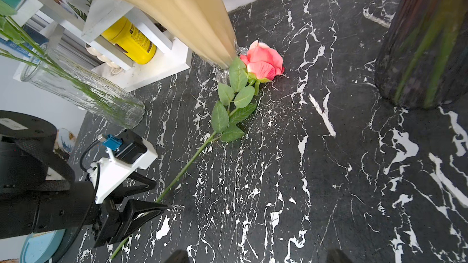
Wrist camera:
Tearing strips off a print of this image starting at its bottom, which of the pink rose located at (263, 60) or the leaf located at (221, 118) is torn away first?
The leaf.
Compared with the leaf, does the pink rose located at (263, 60) have more room between it and the photo's bottom edge?
Yes.
